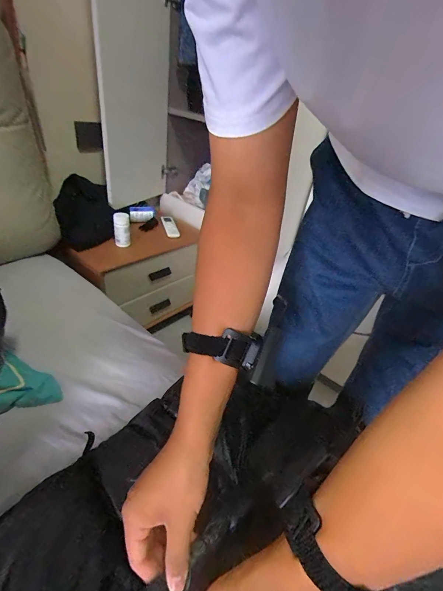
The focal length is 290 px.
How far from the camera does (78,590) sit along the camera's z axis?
29.2 centimetres

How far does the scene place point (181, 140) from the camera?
1.349 metres

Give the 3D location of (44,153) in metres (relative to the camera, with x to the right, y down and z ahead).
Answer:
(-0.548, -0.439, 0.894)

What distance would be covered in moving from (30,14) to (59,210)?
509mm

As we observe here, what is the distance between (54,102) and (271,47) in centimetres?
96.3

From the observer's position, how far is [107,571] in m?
0.304

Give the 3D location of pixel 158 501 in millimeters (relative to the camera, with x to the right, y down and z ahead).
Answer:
(-59, 192, 269)

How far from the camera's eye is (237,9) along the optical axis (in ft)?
0.617

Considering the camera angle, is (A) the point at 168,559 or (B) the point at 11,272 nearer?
(A) the point at 168,559

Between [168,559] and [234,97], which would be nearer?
[234,97]

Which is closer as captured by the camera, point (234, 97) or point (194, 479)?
point (234, 97)

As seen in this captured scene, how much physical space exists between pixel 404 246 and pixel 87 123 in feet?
3.752

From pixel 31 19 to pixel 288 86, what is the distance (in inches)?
35.70

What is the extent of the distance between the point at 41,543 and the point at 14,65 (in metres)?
0.954

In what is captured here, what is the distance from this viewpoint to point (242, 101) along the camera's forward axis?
0.227m

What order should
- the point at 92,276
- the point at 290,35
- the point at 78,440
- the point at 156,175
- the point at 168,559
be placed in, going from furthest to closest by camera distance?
1. the point at 156,175
2. the point at 92,276
3. the point at 78,440
4. the point at 168,559
5. the point at 290,35

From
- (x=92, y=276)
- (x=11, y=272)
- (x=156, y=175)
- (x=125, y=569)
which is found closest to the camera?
(x=125, y=569)

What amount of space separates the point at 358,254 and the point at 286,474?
36.2 centimetres

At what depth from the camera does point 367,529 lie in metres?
0.182

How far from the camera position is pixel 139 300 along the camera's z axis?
43.56 inches

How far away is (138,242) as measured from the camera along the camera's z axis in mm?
1163

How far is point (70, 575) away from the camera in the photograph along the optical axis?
300mm

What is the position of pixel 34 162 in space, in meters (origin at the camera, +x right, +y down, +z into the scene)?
(-0.564, -0.400, 0.870)
